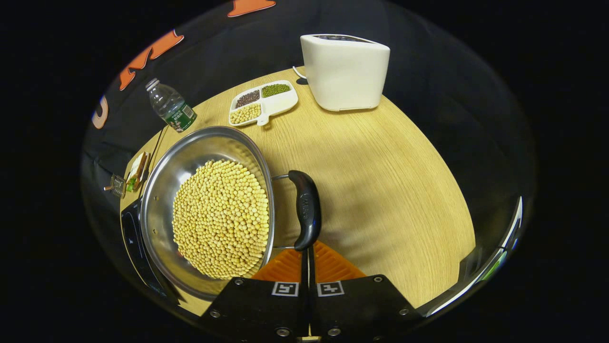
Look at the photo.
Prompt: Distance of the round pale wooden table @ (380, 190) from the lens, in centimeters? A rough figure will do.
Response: Maybe 17 centimeters.

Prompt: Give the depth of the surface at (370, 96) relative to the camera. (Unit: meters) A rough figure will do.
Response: About 0.20 meters from the camera.

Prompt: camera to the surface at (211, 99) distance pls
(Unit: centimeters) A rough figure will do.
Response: Approximately 39 centimeters.

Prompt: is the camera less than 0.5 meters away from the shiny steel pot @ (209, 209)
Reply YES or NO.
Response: YES

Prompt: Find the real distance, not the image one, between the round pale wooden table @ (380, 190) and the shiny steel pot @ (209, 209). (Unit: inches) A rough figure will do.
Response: Around 10 inches.

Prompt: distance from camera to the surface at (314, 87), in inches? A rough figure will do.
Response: That's 9 inches.

